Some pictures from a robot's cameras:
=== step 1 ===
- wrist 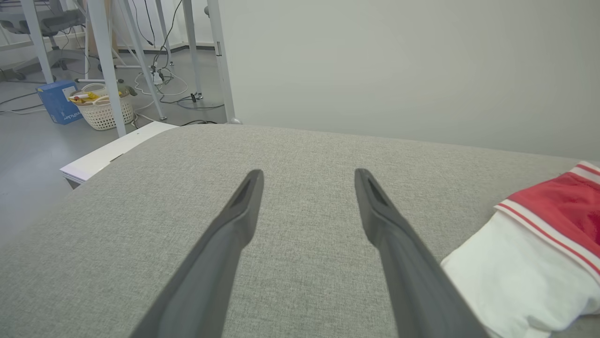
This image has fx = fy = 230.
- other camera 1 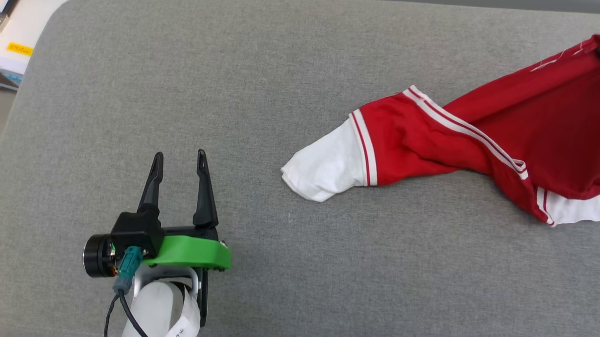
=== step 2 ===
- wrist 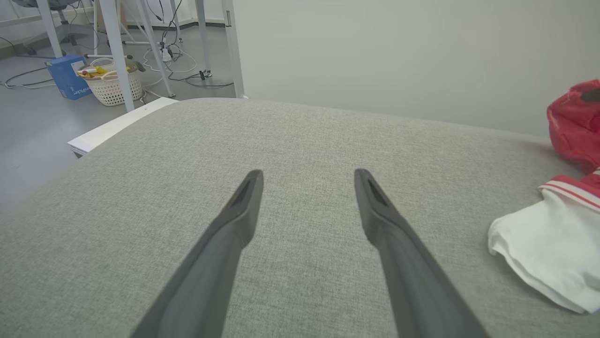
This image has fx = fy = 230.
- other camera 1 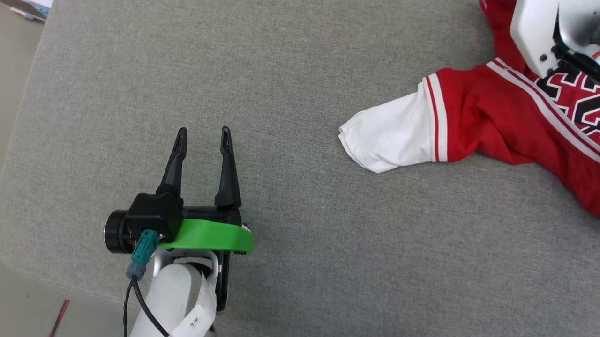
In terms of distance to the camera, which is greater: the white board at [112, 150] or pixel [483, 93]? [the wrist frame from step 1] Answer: the white board at [112, 150]
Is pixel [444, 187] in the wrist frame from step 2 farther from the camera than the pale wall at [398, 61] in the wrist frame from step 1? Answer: nope
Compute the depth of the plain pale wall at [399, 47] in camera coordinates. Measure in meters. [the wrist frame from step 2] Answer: 0.485 m
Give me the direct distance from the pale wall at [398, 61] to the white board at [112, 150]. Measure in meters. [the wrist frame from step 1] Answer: 0.829 m
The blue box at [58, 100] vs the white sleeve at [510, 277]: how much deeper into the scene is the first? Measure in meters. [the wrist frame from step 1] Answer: 0.944 m
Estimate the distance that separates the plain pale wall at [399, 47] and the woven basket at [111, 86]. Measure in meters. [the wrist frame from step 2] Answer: 1.253 m
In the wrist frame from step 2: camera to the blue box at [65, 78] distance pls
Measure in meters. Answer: 1.111 m
